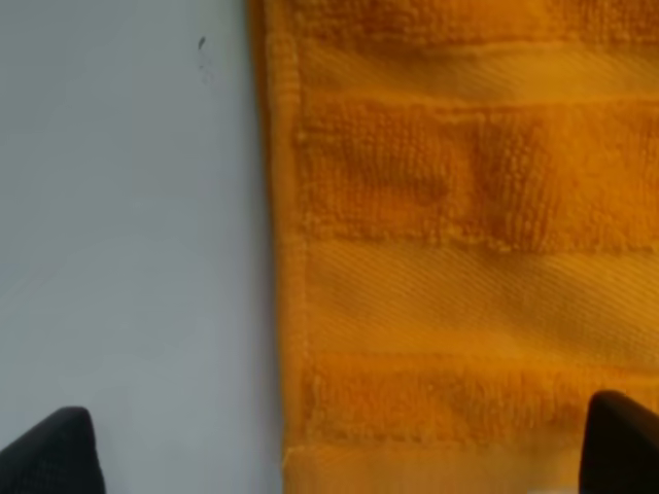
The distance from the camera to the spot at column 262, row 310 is 14.3cm.
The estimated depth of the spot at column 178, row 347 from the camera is 14.6cm.
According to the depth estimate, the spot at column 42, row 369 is 15.0cm from the camera.
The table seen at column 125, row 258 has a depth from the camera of 13.8cm.
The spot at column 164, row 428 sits 15.4cm from the camera.
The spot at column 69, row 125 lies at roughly 12.5cm from the camera.
